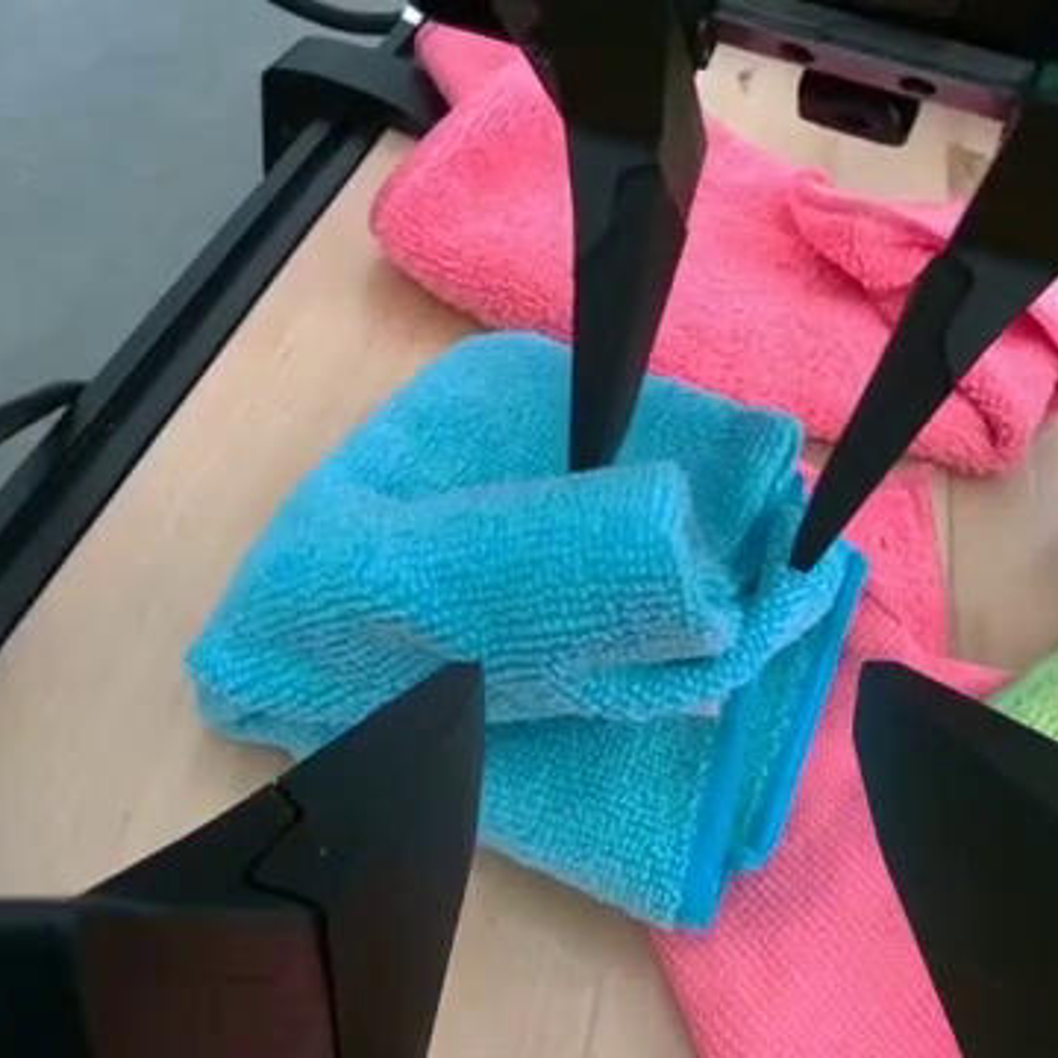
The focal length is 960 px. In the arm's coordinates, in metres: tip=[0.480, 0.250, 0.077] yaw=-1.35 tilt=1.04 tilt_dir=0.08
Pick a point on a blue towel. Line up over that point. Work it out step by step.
Blue towel: pixel (542, 636)
Going straight down, the gripper lands at: (541, 923)
Error right in the picture ≈ -0.013 m
Error up in the picture ≈ 0.022 m
Picture right, in the arm's axes = (cos(yaw), sin(yaw)) = (cos(-1.35), sin(-1.35)) = (0.219, -0.976)
Picture up, in the arm's axes = (-sin(yaw), cos(yaw)) = (0.976, 0.219)
Move = error right × picture right + error up × picture up = -0.013 × (0.219, -0.976) + 0.022 × (0.976, 0.219) = (0.019, 0.018) m
Target = tip + move = (0.480, 0.250) + (0.019, 0.018) = (0.499, 0.268) m
Distance to move = √(0.019² + 0.018²) = 0.026 m
Lined up before moving (within 0.02 m)? 0.026 ≥ 0.02, so no
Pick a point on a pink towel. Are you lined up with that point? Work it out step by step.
Pink towel: pixel (794, 251)
Going straight down, the gripper lands at: (541, 923)
Error right in the picture ≈ 0.066 m
Error up in the picture ≈ 0.196 m
Picture right, in the arm's axes = (cos(yaw), sin(yaw)) = (cos(-1.35), sin(-1.35)) = (0.219, -0.976)
Picture up, in the arm's axes = (-sin(yaw), cos(yaw)) = (0.976, 0.219)
Move = error right × picture right + error up × picture up = 0.066 × (0.219, -0.976) + 0.196 × (0.976, 0.219) = (0.206, -0.021) m
Target = tip + move = (0.480, 0.250) + (0.206, -0.021) = (0.686, 0.229) m
Distance to move = √(0.206² + (-0.021)²) = 0.207 m
Lined up (within 0.02 m)? 0.207 ≥ 0.02, so no
